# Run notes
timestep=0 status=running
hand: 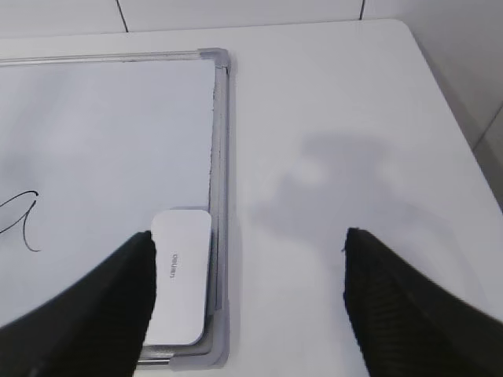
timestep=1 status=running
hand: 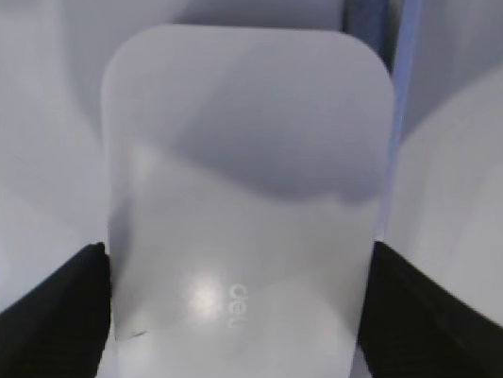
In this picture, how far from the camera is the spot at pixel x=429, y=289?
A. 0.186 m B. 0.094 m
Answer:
B
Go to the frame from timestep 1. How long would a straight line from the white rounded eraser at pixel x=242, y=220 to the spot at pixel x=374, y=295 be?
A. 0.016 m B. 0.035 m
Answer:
B
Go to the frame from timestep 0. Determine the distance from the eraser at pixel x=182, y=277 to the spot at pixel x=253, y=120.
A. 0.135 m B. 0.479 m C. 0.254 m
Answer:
C
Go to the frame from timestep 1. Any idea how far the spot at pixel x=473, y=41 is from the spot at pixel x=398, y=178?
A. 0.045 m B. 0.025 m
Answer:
A
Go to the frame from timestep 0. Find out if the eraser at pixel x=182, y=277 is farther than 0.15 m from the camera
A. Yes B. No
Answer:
A
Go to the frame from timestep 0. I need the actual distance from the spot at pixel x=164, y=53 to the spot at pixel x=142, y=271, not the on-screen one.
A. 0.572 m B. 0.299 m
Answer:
A
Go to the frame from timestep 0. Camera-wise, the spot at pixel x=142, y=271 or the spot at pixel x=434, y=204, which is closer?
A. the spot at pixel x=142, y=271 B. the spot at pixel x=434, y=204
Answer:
A
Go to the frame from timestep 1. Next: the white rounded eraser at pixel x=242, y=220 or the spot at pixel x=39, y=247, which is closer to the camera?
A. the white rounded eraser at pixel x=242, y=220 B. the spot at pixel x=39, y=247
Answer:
A
